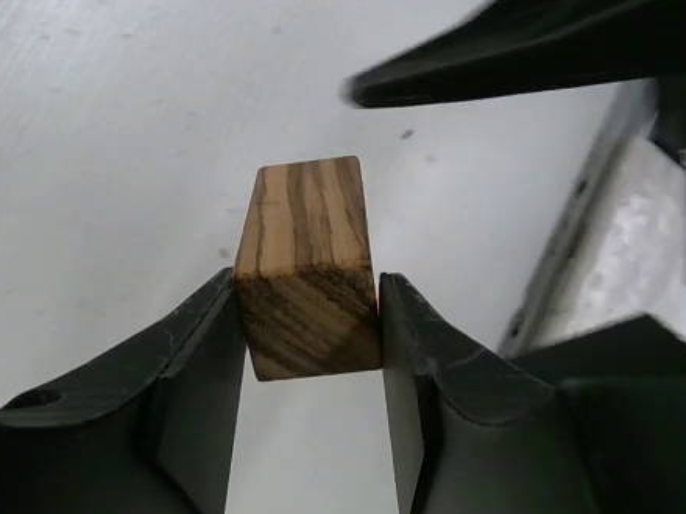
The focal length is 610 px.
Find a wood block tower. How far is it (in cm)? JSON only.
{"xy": [301, 228], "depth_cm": 14.1}
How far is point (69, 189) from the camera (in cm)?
31.0
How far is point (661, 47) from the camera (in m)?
0.102
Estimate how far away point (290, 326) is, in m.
0.131
